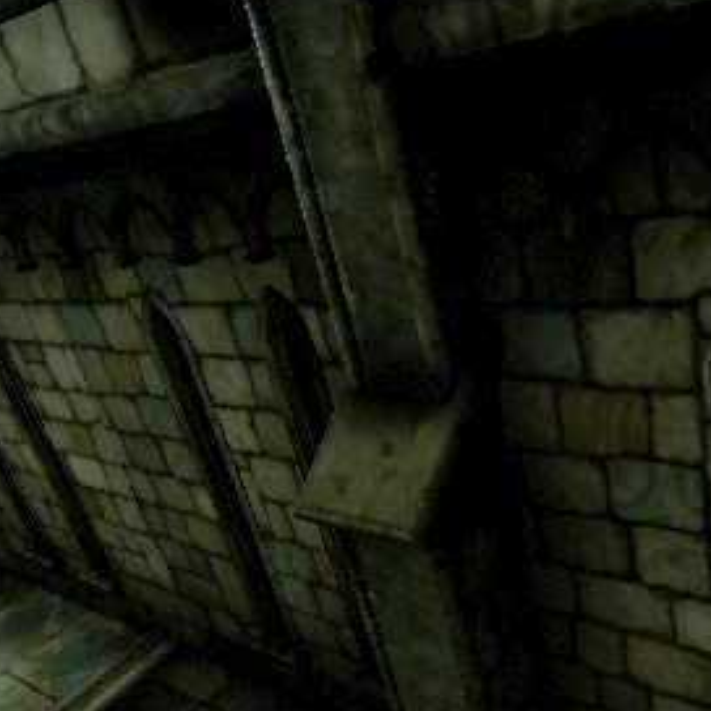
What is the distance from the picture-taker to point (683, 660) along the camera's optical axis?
334cm

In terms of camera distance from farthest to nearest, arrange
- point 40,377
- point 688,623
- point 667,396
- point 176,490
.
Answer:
point 40,377 > point 176,490 > point 688,623 > point 667,396

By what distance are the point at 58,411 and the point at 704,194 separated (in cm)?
485

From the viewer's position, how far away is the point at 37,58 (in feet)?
13.3

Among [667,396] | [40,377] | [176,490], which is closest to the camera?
[667,396]

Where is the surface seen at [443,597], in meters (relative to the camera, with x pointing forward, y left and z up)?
(3.21, -0.35, -0.98)

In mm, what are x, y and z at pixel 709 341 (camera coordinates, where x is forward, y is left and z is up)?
(2768, -1166, 28)

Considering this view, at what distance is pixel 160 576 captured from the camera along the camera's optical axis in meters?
6.32

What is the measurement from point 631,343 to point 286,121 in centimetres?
143

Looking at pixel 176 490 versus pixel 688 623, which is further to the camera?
pixel 176 490

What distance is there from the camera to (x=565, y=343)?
10.3 feet

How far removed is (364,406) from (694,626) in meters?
1.62

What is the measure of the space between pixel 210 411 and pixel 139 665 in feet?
9.40

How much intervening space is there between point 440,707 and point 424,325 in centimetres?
180

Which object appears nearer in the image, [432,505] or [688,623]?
[432,505]

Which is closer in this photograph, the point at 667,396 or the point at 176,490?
the point at 667,396

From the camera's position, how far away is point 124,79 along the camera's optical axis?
376cm

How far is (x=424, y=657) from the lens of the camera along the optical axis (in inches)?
139

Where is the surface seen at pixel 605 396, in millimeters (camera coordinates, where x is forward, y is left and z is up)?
(3105, -931, -170)

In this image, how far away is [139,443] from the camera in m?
5.58

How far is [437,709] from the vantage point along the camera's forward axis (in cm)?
364

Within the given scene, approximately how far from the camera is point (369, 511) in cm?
314

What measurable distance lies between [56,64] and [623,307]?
269 cm
